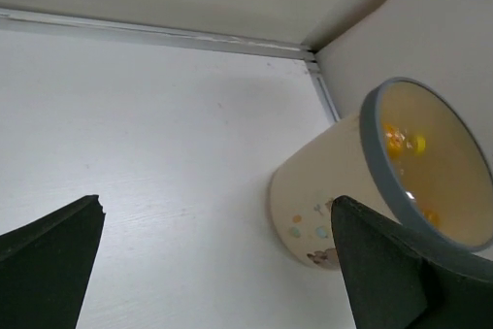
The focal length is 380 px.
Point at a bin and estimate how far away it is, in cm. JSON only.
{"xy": [406, 156], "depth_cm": 61.3}
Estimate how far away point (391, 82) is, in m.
0.490
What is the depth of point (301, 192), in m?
0.545
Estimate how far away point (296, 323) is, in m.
0.566
